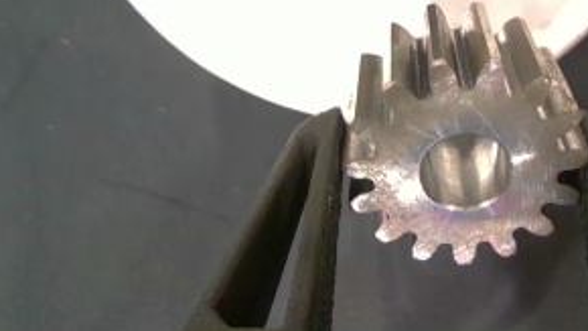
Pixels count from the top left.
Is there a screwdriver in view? No, none in view.
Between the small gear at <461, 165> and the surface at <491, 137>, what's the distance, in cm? 1.2
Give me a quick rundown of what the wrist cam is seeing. A shiny metal spur gear with a round centre bore sits at the right, next to a dark gripper finger with an open triangular frame. Behind them is a dark grey surface, with a bright white rounded shape at the top.
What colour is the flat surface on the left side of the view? It's dark grey.
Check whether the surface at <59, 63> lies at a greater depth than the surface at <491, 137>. yes
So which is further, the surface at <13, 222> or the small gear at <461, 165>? surface at <13, 222>
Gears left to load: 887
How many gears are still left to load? 887 gears.
